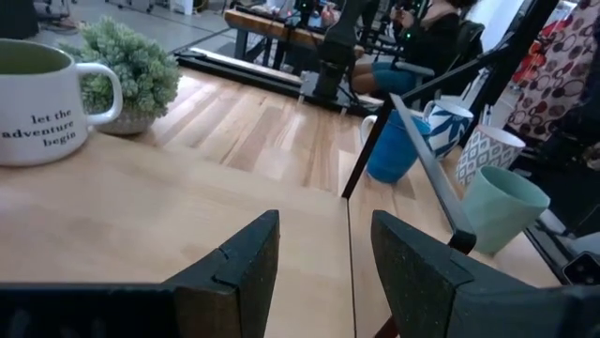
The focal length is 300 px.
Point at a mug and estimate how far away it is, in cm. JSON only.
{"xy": [44, 120], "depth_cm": 26.4}
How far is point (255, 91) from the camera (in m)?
0.726
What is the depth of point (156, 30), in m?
3.539
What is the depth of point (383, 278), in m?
0.093
